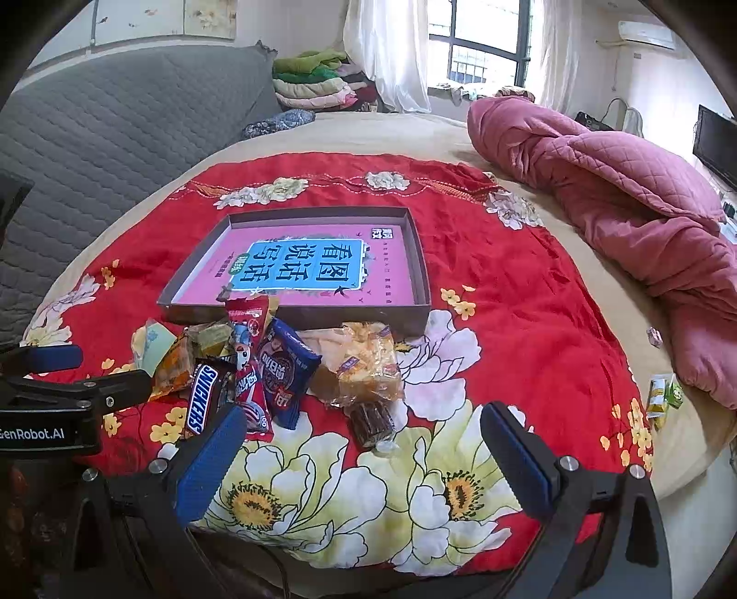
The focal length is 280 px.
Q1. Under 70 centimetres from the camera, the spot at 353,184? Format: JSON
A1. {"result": true}

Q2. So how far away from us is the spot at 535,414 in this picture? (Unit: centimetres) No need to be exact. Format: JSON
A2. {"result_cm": 20}

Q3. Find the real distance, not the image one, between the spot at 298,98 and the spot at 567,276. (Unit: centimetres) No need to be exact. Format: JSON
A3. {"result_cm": 191}

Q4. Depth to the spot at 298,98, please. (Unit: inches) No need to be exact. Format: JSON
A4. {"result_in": 55}

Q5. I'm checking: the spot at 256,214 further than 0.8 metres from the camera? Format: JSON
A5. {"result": false}

